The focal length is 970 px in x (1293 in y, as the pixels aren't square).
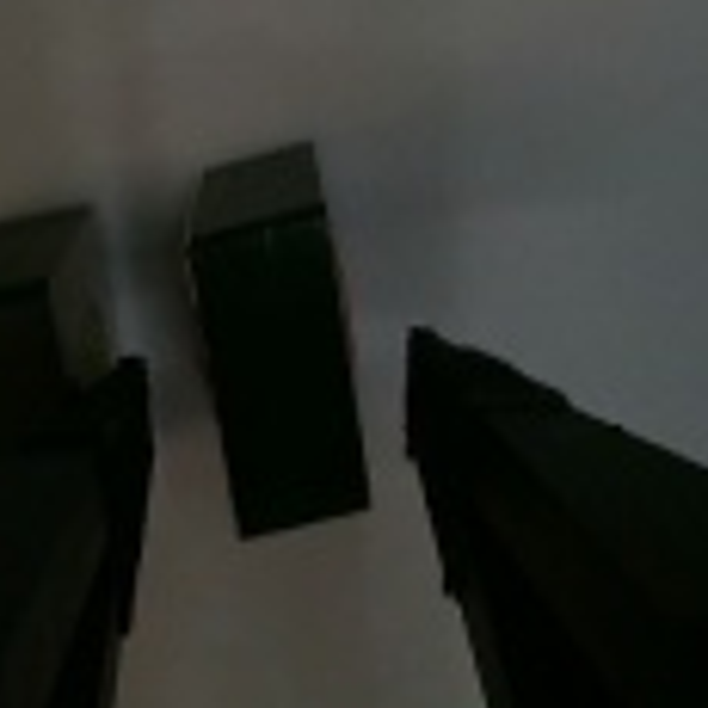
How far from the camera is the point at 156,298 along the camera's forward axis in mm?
162

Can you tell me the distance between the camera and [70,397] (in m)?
0.132

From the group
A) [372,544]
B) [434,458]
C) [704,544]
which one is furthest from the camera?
[372,544]

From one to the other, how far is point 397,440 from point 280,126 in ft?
0.154

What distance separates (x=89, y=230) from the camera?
0.154 meters

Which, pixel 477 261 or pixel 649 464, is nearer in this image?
pixel 649 464

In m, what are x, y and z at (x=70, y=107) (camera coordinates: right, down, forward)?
(-0.047, -0.030, 0.153)

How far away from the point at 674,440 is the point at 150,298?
0.308 ft

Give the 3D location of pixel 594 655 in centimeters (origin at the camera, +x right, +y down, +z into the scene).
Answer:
(2.2, 2.1, 9.3)

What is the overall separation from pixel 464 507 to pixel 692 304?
66 mm

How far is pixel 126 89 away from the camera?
0.153 metres

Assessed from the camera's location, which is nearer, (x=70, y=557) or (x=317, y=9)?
(x=70, y=557)

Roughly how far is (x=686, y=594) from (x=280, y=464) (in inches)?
2.58

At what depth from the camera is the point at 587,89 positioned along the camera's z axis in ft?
0.526

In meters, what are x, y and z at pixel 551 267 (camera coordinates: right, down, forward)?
(0.033, -0.011, 0.168)

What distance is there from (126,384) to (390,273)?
0.052 metres

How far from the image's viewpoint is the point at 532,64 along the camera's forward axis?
158 millimetres

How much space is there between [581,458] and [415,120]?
67mm

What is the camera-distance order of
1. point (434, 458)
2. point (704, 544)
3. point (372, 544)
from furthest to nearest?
1. point (372, 544)
2. point (434, 458)
3. point (704, 544)

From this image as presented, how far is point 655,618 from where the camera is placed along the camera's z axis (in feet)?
0.267

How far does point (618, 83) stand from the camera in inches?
6.33

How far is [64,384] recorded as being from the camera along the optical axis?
130 mm
